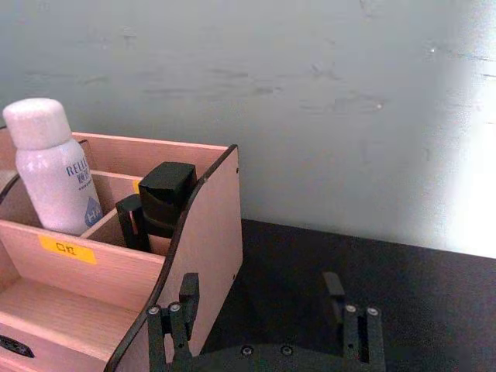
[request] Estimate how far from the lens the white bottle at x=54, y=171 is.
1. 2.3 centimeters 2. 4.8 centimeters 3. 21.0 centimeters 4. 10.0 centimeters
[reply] 3. 21.0 centimeters
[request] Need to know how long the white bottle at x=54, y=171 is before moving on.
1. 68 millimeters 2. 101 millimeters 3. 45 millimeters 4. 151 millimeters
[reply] 2. 101 millimeters
